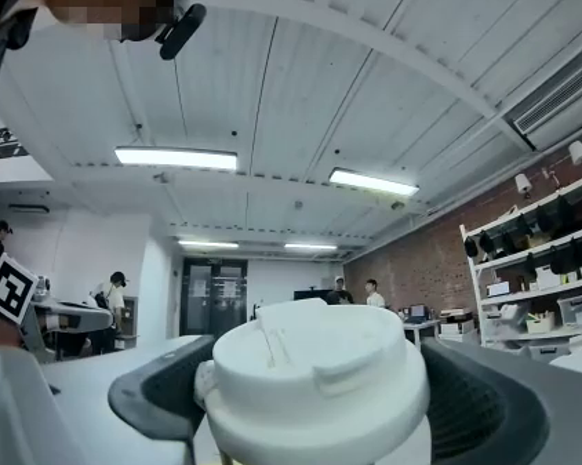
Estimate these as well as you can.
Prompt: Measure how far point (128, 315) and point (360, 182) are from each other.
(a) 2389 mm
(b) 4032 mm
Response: b

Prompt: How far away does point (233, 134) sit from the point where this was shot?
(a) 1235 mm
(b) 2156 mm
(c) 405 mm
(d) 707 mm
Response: b

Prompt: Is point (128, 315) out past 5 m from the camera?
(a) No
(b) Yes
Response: a

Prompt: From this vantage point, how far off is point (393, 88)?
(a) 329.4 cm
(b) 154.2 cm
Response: b

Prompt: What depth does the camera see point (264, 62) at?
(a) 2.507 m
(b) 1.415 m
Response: b

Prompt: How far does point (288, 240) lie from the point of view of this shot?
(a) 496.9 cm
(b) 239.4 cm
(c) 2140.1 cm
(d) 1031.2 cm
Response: a

